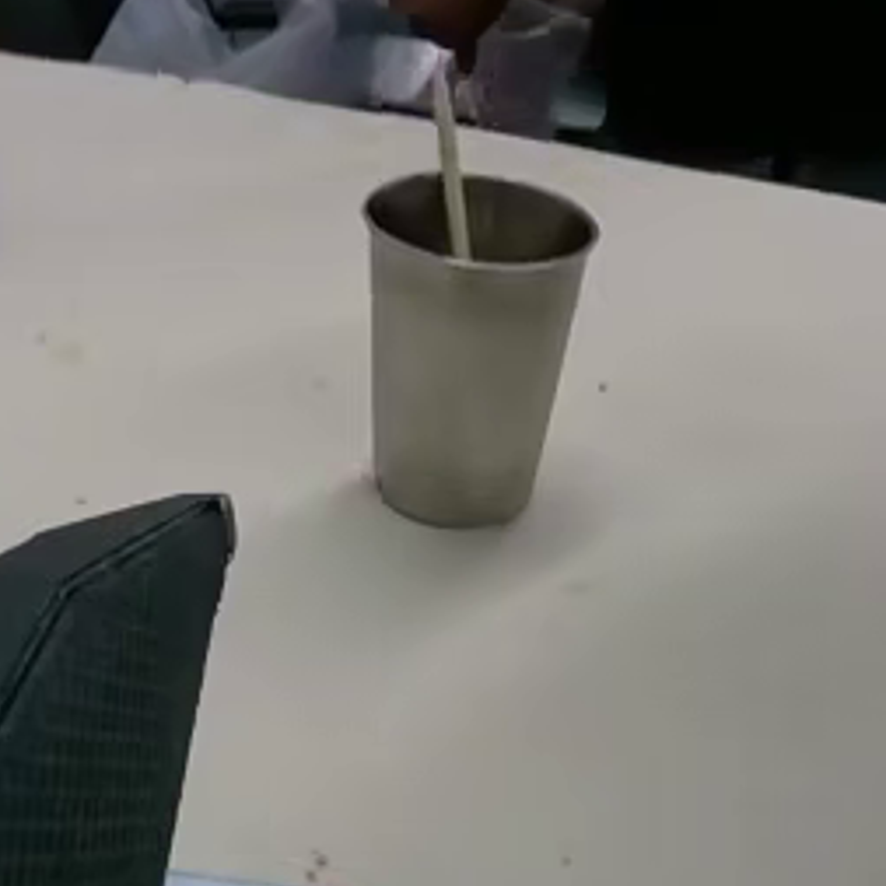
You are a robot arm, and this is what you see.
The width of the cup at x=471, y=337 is 0.05 meters.
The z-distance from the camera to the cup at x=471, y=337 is 0.37 meters.
